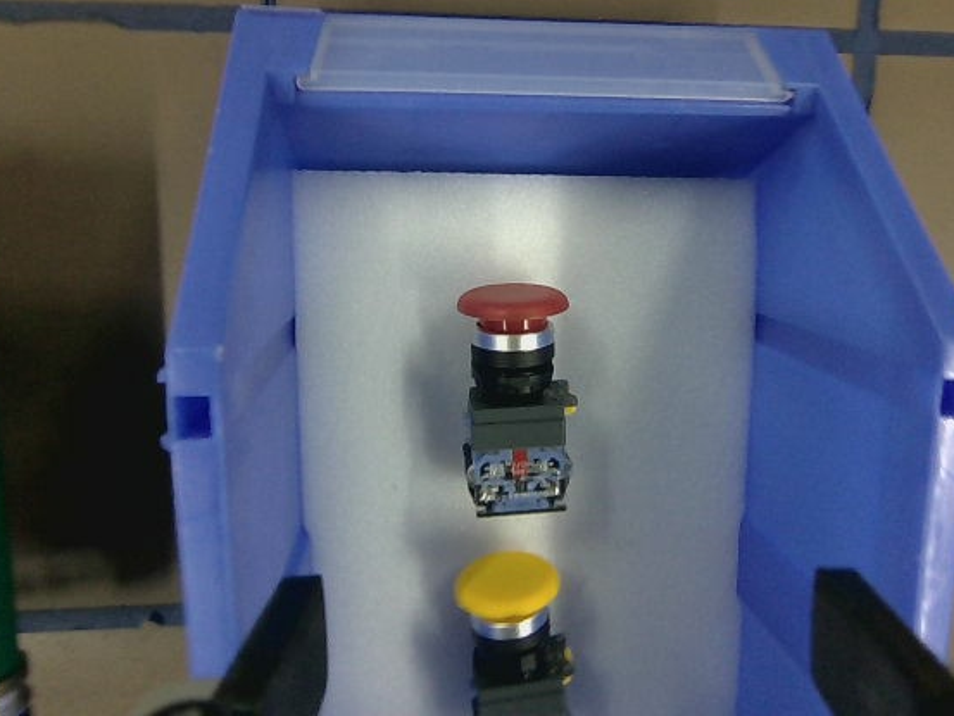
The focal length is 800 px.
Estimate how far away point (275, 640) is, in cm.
12.1
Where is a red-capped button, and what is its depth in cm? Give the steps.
Location: (514, 306)
Edge pixels: (458, 307), (566, 307)
Apparent size = 566 - 458 = 108 px
Physical size ≈ 3.7 cm
Depth = focal length * physical size / apparent size = 800 * 3.7 / 108 = 27.4 cm
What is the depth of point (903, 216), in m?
0.232
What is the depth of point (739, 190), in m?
0.303
